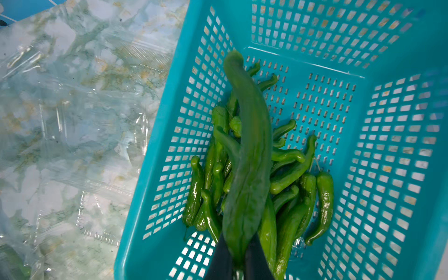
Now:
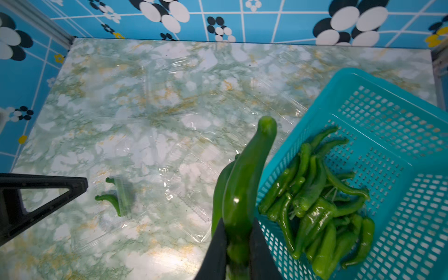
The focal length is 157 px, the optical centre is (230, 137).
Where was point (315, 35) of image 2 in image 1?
out of view
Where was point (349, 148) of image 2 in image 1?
[283, 88]
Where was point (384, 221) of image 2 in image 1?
[344, 168]
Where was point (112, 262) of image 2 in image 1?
out of view
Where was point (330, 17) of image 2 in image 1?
out of view
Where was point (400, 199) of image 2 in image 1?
[358, 132]
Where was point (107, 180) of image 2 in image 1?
out of view
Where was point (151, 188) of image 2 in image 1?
[61, 243]
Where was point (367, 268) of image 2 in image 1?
[332, 237]
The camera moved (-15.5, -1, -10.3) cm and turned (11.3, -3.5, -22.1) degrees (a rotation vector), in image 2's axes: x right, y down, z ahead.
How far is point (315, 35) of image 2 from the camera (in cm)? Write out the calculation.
In image 1: out of view, so can't triangulate
Estimated depth ~ 41.6 cm
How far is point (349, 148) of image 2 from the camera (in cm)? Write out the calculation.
In image 1: (283, 88)
Lens distortion: small
With the camera's turn undone = (283, 88) rotated by (-11.3, 3.5, 22.1) degrees = (301, 144)
Parallax in x = 301 - 349 = -48 px
Pixels from centre = 301 - 230 = 71 px
Depth = (focal length * move right - pixels from centre * move ahead) / parallax = (157 * (-15.5) - 71 * (-10.3)) / (-48) = (-2433.5 - (-731.3)) / (-48) = -1702.2 / (-48) = 35.5 cm
